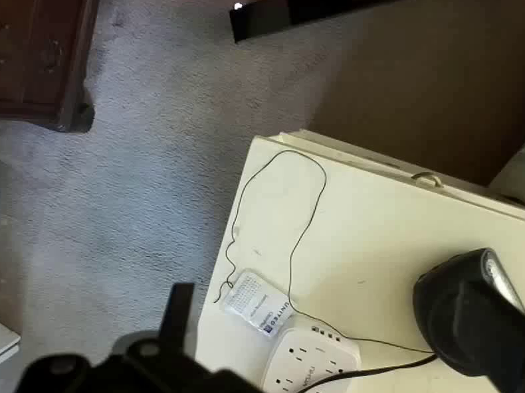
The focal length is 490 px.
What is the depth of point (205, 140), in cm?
126.6
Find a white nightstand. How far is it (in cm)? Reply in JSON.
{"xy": [375, 223], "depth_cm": 56.5}
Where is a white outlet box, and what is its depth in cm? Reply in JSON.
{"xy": [308, 362], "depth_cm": 57.9}
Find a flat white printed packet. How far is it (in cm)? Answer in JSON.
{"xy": [258, 304], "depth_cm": 61.3}
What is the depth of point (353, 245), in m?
0.575
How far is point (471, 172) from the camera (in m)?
1.140
